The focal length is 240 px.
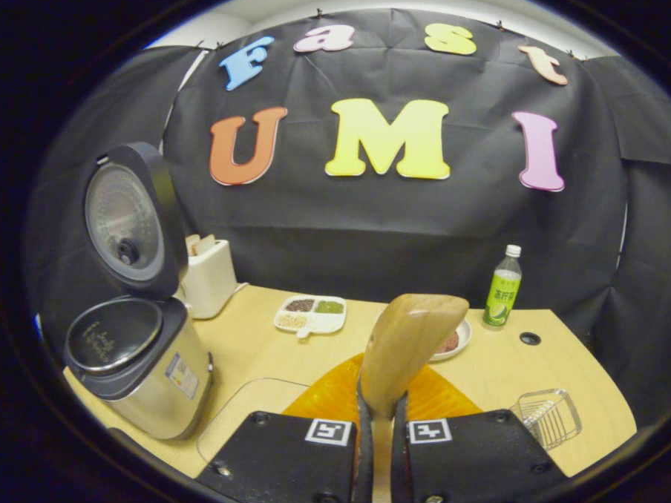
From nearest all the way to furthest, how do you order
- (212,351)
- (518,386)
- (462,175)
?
(518,386)
(212,351)
(462,175)

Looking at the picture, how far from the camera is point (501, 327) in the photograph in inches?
16.29

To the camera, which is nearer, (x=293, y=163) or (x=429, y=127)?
(x=429, y=127)

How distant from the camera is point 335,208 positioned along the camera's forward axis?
0.686m

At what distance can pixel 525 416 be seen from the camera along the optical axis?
0.578ft

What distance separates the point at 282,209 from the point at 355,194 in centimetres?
23.2

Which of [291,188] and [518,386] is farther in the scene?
[291,188]

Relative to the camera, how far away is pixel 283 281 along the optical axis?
776mm

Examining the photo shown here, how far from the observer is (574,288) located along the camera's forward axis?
0.501 metres

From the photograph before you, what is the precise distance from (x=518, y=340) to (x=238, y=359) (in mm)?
586

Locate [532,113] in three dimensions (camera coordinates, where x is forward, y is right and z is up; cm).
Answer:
(42.1, 58.9, 52.4)

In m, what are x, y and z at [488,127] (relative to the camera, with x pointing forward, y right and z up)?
(0.507, 0.431, 0.437)

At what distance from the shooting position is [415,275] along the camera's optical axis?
663 millimetres

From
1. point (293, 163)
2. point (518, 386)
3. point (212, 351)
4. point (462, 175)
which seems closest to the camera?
point (518, 386)

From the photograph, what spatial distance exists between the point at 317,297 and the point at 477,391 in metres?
0.458

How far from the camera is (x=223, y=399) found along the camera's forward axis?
10.99 inches

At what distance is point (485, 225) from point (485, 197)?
9.1cm

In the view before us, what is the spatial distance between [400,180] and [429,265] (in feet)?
0.954

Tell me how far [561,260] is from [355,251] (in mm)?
691

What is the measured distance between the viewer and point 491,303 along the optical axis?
430 millimetres

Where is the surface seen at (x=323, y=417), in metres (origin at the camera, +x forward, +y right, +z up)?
(0.073, -0.008, -0.074)

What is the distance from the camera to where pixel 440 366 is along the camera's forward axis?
1.119 ft
